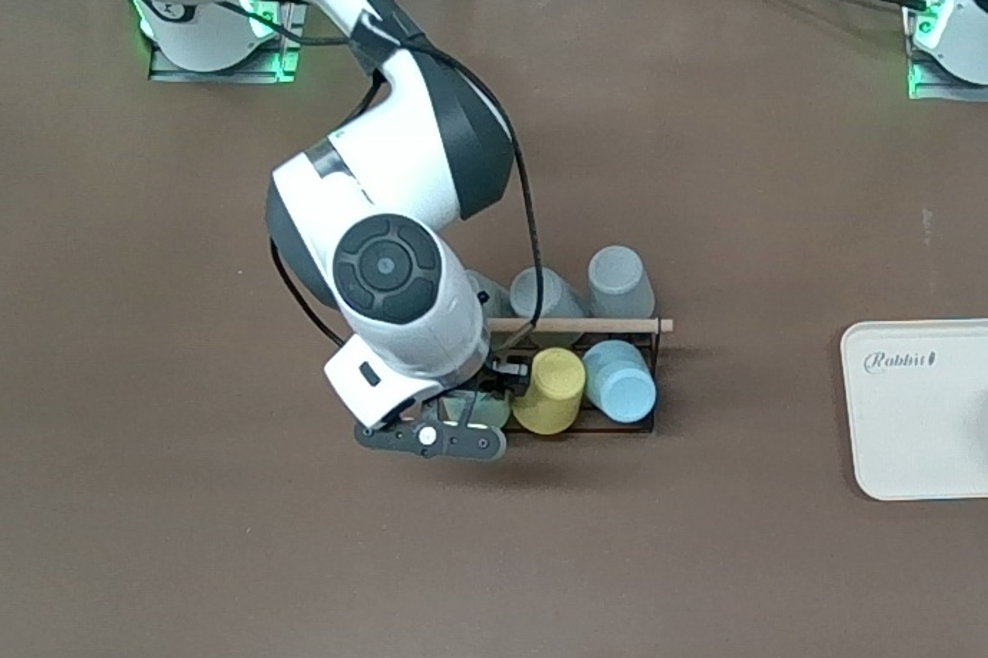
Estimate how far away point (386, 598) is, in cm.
104.4
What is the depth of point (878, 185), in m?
1.212
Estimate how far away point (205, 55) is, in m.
1.244
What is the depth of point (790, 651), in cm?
102.7
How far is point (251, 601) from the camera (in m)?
1.041
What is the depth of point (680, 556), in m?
1.061
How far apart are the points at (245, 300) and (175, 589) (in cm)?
35.6
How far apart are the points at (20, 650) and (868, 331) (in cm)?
103.4
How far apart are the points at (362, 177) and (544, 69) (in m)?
0.704
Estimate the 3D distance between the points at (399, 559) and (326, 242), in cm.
53.8
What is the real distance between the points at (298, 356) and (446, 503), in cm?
26.4
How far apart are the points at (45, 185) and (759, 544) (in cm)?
101.7
